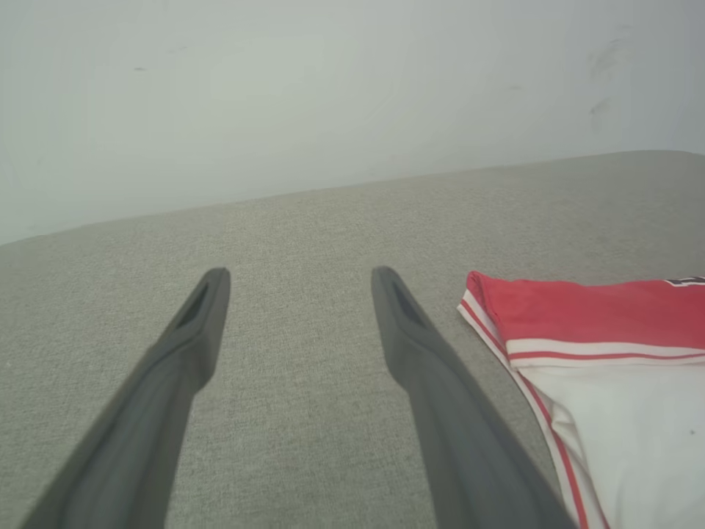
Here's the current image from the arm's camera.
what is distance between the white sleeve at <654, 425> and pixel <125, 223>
51.8cm.

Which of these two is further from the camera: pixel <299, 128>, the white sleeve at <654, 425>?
Pixel <299, 128>.

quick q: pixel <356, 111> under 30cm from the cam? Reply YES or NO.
NO.

